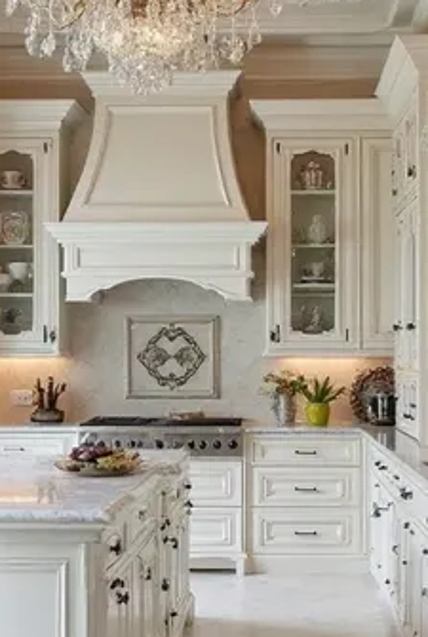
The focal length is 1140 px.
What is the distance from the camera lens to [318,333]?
7.26 m

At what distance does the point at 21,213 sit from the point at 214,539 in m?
2.36

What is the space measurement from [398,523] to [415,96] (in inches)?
87.8

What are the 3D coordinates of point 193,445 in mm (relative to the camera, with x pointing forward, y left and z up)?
(6780, 126, -753)

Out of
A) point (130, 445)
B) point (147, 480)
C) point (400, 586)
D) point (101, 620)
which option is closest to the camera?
point (101, 620)

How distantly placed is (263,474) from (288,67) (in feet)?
8.60

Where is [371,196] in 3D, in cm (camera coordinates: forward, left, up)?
(724, -99, 77)

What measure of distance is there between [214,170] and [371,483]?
2107 millimetres

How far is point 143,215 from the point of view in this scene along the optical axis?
22.8 feet

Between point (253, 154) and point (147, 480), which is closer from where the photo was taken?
point (147, 480)

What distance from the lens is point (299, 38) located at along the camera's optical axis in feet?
23.7

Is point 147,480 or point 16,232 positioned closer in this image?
point 147,480

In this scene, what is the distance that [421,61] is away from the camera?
5813 millimetres

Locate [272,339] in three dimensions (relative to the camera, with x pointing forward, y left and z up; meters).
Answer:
(7.26, -0.37, -0.13)

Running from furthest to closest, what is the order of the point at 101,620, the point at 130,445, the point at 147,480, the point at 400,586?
1. the point at 130,445
2. the point at 400,586
3. the point at 147,480
4. the point at 101,620

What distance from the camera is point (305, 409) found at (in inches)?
293

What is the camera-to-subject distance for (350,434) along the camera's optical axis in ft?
22.6

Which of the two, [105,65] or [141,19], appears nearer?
[141,19]

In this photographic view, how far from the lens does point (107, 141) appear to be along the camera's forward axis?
23.2ft

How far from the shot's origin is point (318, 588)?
650 cm

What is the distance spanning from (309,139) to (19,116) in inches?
72.0

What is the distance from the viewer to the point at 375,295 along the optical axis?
7.22 metres

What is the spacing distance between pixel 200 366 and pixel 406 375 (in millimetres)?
1618
